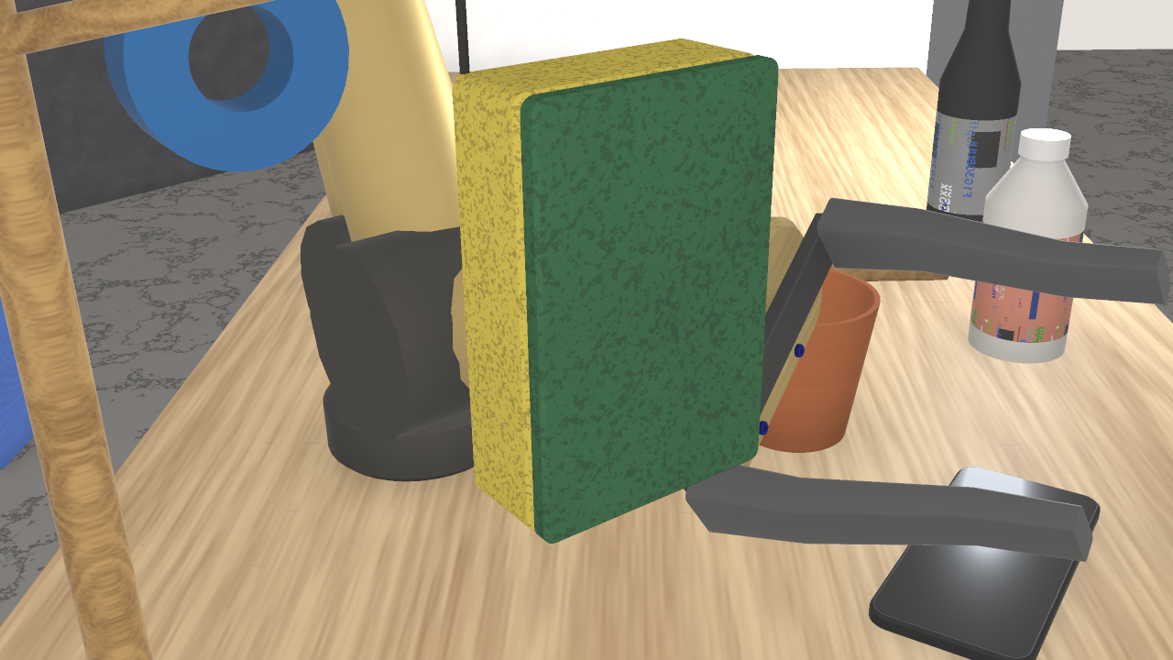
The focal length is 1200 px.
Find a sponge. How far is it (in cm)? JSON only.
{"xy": [614, 273], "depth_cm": 26.5}
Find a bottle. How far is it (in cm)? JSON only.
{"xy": [1040, 211], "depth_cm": 74.6}
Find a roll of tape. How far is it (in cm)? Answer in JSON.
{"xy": [248, 118], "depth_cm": 36.1}
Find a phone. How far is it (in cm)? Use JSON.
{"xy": [980, 586], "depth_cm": 55.8}
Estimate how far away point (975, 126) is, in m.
0.907
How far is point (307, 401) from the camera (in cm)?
75.7
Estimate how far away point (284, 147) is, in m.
0.370
